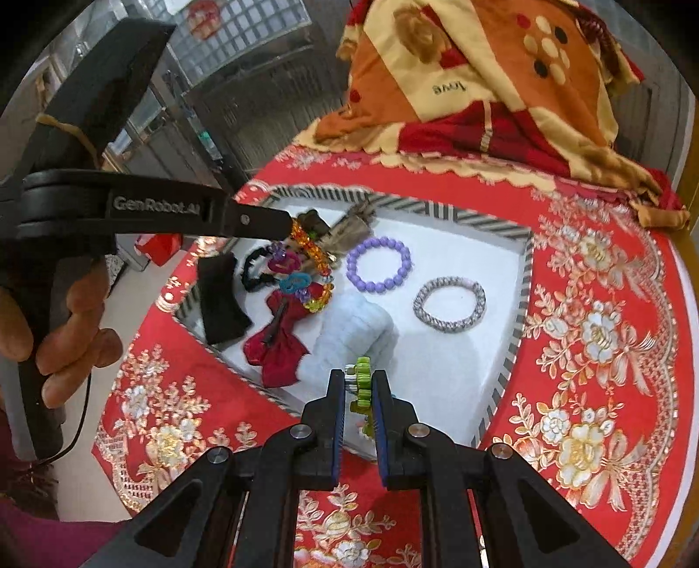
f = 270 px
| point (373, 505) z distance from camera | 16.2 centimeters |
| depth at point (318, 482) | 6.6 centimeters |
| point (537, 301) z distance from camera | 20.6 centimeters |
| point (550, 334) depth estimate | 18.7 centimeters |
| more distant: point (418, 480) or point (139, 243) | Point (139, 243) |
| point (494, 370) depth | 18.2 centimeters |
